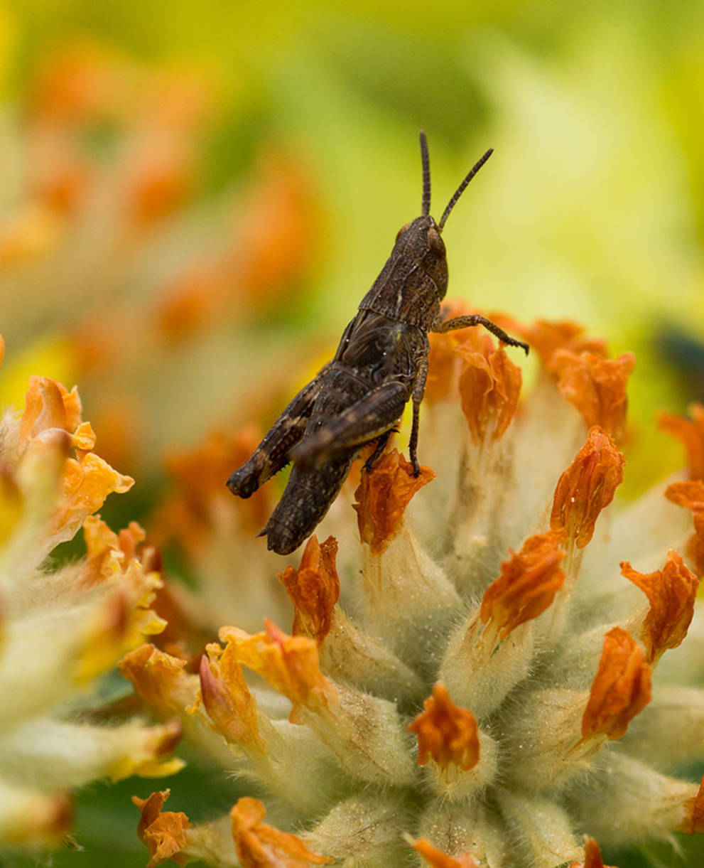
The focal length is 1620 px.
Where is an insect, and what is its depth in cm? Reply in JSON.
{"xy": [362, 378], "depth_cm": 8.3}
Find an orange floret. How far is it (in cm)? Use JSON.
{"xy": [587, 487], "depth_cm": 7.3}
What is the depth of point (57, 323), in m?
0.112
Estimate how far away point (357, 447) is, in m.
0.079
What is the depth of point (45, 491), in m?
0.064
